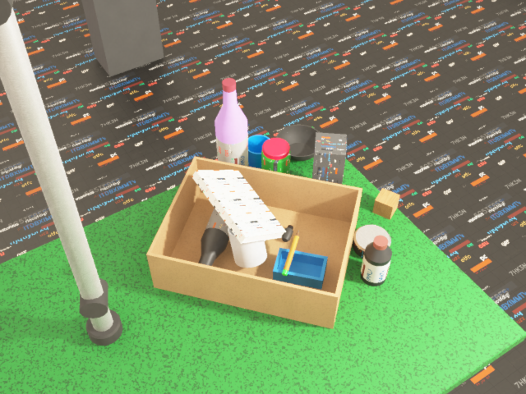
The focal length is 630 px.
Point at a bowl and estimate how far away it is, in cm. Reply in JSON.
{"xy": [299, 141], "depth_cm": 168.9}
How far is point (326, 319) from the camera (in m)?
1.294
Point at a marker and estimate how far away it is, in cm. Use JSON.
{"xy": [290, 254], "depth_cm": 137.5}
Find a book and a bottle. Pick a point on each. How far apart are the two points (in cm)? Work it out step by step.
Book: at (238, 205), depth ≈ 133.6 cm
Bottle: at (231, 128), depth ≈ 144.2 cm
Offset across the image ≈ 17.7 cm
Depth offset = 144.2 − 133.6 = 10.6 cm
Total distance = √(offset across the image² + depth offset²) = √(17.7² + 10.6²) = 20.6 cm
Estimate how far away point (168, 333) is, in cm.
130.7
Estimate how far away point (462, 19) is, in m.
3.758
